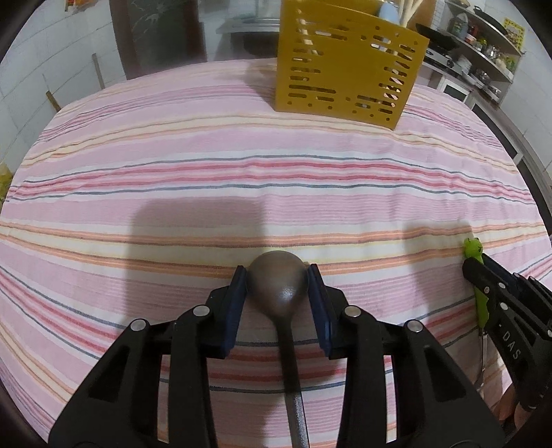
Pixel (155, 95) vs pixel (363, 64), which is nearer the lens? That would be pixel (363, 64).
Estimate how far from the lens pixel (167, 262) is. About 5 in from the camera.
So how far away from us is pixel (335, 197) in this picture? 6 in, roughly.
From the camera's viewpoint, is pixel (187, 185) closer in than pixel (341, 144)? Yes
How far off is pixel (209, 178) from whoever took this picture? Roughly 6 in.
Not the pixel distance, the real one: how far is pixel (167, 262) from pixel (335, 197)? Around 5 in.
